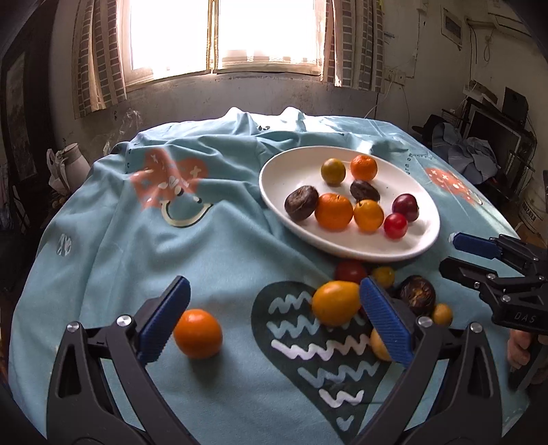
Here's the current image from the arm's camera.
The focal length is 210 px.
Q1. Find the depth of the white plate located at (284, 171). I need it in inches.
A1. 12.2 in

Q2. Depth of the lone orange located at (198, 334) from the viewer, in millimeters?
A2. 122 mm

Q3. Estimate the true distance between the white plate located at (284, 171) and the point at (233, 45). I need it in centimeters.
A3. 89.6 cm

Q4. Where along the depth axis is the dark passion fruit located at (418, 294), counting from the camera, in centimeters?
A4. 15.1 cm

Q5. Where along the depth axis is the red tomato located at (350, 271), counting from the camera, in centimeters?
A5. 17.4 cm

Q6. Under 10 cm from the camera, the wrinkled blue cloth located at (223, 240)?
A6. No

